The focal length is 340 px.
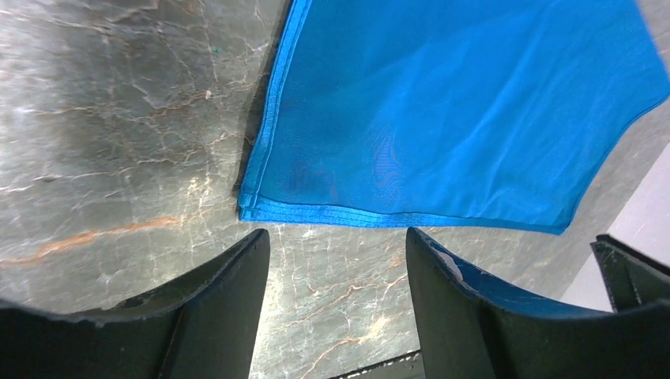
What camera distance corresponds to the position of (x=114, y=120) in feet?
0.436

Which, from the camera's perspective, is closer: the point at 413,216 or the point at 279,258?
the point at 279,258

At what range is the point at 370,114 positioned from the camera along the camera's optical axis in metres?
0.201

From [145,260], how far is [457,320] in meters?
0.150

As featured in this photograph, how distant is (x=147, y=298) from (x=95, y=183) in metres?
0.091

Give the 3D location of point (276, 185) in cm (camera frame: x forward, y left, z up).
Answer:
(18.6, 3.5, 0.3)

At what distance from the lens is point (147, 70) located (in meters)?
0.131

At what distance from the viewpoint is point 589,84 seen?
336 mm

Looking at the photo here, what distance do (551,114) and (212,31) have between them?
1.022 feet

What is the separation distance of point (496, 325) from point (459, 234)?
0.288 metres

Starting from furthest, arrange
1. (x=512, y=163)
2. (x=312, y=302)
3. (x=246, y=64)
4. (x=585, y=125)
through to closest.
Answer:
1. (x=585, y=125)
2. (x=512, y=163)
3. (x=312, y=302)
4. (x=246, y=64)

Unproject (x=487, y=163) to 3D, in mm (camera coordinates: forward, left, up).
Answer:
(297, -128, 23)

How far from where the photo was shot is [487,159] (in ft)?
0.963

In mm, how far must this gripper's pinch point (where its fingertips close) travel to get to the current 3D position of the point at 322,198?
63

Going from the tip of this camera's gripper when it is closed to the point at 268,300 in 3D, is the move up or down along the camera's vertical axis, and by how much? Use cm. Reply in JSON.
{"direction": "down", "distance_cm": 5.5}

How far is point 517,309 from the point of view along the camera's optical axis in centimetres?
6.3

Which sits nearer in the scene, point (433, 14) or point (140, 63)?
point (140, 63)

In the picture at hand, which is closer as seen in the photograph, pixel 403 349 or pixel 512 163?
pixel 512 163

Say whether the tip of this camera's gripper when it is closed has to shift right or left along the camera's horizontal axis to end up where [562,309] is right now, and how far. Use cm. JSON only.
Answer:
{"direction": "right", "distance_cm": 4.4}

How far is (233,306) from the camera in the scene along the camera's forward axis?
0.097 meters

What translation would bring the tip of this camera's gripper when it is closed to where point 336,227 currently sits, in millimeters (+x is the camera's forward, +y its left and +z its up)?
(83, 1, -7)

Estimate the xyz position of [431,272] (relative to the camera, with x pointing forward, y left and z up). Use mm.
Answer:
(104, -28, -25)

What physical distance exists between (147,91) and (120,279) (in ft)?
0.305

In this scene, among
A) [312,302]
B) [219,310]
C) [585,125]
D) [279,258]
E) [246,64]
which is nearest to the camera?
[219,310]

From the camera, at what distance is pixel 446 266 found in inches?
3.79

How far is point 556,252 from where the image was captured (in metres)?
0.548

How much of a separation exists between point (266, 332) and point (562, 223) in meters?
0.425
